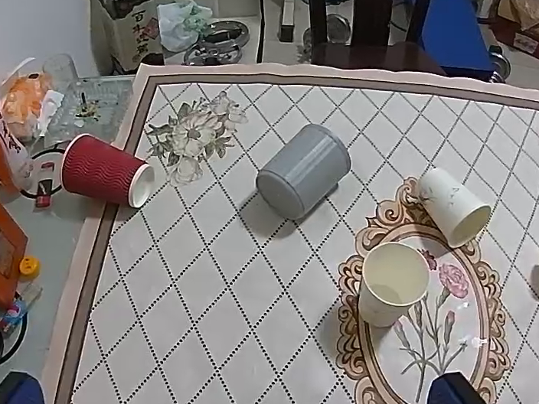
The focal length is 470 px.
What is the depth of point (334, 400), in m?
0.482
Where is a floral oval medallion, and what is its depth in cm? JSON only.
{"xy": [456, 328], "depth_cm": 50.8}
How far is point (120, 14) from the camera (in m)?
1.062
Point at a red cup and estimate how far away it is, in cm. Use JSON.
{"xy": [99, 170], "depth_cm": 59.5}
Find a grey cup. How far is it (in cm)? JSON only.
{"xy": [311, 163], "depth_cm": 56.4}
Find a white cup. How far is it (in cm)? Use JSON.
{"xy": [392, 273], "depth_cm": 48.3}
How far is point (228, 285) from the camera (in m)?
0.567
